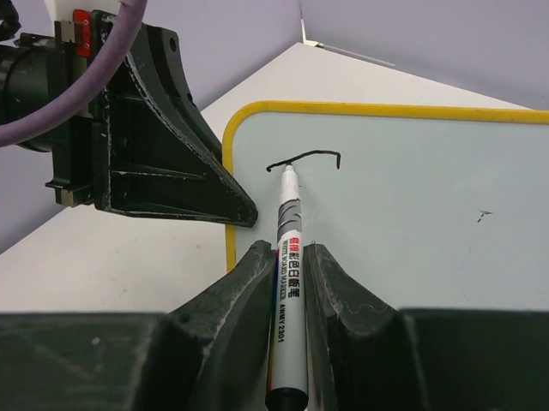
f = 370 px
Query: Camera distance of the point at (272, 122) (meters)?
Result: 0.196 m
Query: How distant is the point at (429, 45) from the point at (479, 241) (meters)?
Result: 0.521 m
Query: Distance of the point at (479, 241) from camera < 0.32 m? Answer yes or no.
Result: yes
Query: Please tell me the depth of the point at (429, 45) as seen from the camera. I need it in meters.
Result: 0.590 m
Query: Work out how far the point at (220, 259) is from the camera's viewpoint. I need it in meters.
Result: 0.453 m
